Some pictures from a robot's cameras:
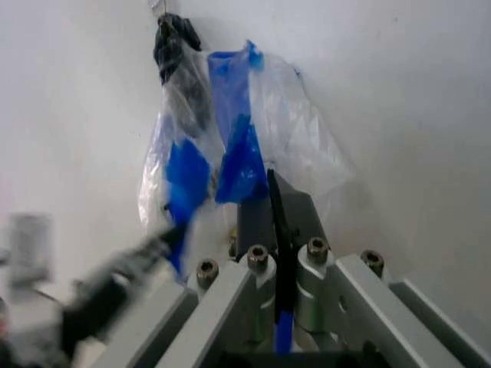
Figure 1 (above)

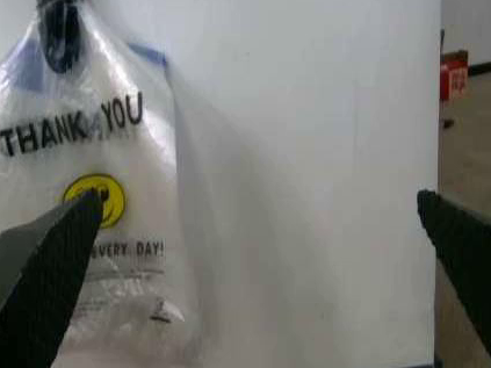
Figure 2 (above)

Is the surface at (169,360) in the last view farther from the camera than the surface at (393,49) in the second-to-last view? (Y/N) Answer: Y
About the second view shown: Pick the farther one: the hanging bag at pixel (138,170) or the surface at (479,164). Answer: The surface at (479,164)
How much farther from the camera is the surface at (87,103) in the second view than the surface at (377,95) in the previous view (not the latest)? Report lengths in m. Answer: 0.187 meters
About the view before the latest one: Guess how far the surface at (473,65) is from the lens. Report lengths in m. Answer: 0.273 meters
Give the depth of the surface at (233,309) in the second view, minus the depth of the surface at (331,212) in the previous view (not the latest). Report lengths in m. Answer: 0.255 meters
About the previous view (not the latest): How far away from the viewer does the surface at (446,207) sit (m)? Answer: 0.331 meters
